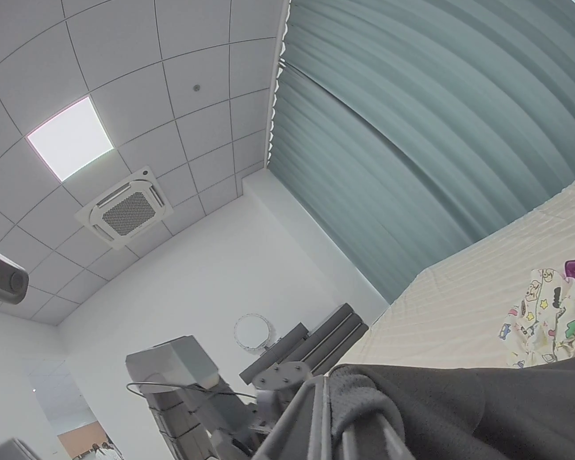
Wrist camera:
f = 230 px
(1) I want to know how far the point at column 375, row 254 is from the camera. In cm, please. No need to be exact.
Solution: About 266 cm.
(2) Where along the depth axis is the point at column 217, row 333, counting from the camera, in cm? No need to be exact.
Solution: About 287 cm.
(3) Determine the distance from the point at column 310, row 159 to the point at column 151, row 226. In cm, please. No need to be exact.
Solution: About 225 cm.
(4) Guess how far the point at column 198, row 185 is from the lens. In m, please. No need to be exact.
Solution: About 3.07 m.
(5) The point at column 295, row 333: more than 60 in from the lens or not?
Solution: Yes.
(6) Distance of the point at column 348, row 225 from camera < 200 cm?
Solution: No.
